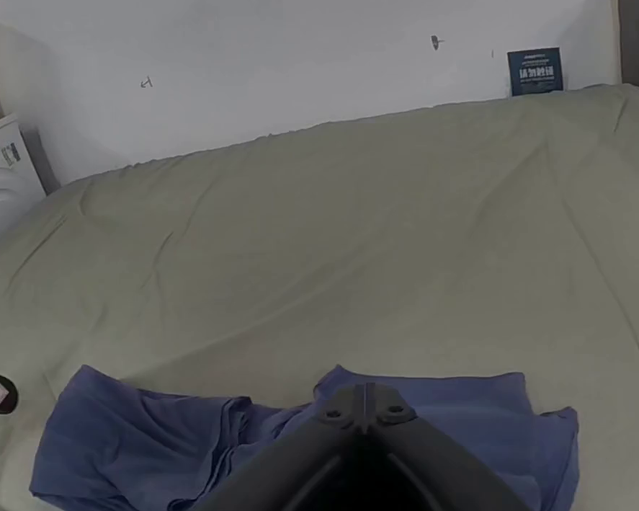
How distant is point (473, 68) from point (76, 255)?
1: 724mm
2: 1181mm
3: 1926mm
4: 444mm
2

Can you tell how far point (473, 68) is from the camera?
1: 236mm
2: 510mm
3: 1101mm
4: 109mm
3

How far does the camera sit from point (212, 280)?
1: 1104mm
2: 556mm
2

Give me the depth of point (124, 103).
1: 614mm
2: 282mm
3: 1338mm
3

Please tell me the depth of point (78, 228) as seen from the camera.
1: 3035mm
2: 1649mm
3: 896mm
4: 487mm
3

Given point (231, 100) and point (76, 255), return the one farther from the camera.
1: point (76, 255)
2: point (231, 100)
2

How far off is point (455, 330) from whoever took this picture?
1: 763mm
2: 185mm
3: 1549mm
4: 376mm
4

